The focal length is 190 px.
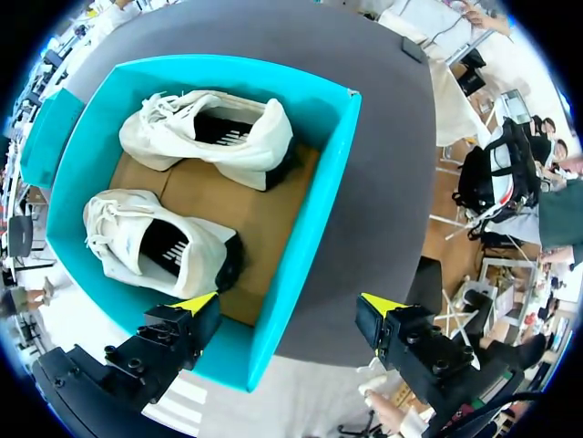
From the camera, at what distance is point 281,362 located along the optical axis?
0.860 feet

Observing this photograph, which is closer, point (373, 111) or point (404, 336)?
point (404, 336)

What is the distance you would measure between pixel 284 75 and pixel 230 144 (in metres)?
0.111

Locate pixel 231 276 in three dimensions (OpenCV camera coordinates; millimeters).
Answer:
(-68, 62, 212)

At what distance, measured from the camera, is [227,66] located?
0.486ft

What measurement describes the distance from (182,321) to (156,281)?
0.143 m

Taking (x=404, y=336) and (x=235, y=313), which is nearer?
(x=404, y=336)

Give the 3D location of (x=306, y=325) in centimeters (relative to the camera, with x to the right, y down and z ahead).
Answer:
(2.6, 15.8, 26.9)

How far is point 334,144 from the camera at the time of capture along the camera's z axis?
0.547 ft

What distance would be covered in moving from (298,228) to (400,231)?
0.646 ft

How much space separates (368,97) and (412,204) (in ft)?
0.740

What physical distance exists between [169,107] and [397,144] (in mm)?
370

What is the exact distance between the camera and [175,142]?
157mm

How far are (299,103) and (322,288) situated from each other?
9.88 inches

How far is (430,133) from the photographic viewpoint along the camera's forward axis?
31.1 cm

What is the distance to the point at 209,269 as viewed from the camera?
16.1 centimetres

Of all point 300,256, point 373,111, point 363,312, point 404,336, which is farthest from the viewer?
point 373,111

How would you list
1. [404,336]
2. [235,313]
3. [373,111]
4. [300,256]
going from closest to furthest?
[404,336] → [300,256] → [235,313] → [373,111]

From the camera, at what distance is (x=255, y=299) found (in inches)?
10.12

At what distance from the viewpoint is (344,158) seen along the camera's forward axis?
0.458 ft

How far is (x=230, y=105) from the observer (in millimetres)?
193

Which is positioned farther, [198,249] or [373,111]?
[373,111]

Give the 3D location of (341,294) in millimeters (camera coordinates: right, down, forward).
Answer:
(79, 109, 276)
